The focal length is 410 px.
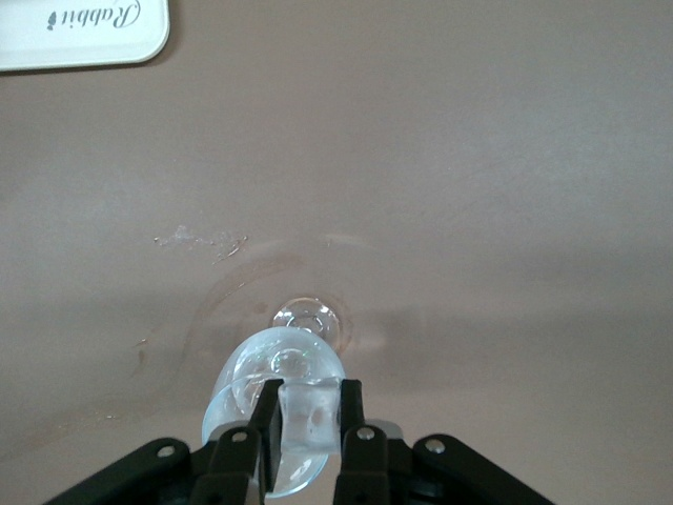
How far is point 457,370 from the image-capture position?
395 millimetres

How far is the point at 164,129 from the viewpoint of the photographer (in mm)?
387

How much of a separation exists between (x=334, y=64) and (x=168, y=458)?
0.359 meters

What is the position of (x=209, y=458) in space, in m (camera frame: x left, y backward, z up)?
(0.036, -0.113, -0.057)

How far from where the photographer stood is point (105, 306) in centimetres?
40.0

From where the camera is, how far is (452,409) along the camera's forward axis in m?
0.397

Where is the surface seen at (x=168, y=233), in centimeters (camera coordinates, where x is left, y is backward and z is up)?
(16.5, -39.3, 2.1)

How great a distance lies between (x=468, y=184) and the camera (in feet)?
1.255

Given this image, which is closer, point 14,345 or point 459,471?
point 459,471

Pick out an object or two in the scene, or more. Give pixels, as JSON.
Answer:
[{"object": "glass", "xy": [248, 384]}]

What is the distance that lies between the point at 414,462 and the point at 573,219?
0.351 m

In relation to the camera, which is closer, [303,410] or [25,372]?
[303,410]

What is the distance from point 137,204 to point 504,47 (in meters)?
0.377

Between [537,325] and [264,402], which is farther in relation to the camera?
[537,325]

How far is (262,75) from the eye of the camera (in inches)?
14.98

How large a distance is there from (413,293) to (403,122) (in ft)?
0.529

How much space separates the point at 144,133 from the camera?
387 mm

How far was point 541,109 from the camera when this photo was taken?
14.79 inches
